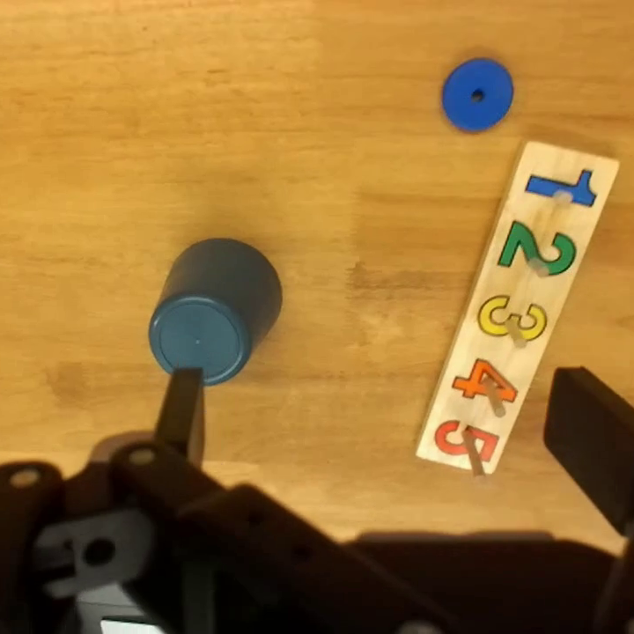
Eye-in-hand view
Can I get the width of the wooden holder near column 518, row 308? Around 57 millimetres across.
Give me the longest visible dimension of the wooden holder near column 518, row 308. around 217 millimetres
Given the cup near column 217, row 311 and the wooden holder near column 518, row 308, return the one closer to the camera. That's the cup.
